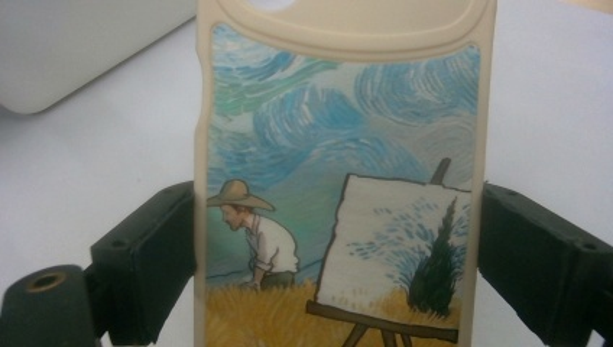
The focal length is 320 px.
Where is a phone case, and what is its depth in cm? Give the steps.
Position in the image: (341, 130)
Edges: (195, 173), (482, 173)
Size in pixels = 482 - 195 = 287 px
Physical size: about 7.0 cm
Depth = focal length * physical size / size in pixels = 320 * 7.0 / 287 = 7.8 cm
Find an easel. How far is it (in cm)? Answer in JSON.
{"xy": [365, 321], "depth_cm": 7.5}
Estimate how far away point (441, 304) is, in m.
0.08
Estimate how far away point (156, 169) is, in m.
0.21
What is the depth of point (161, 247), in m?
0.07
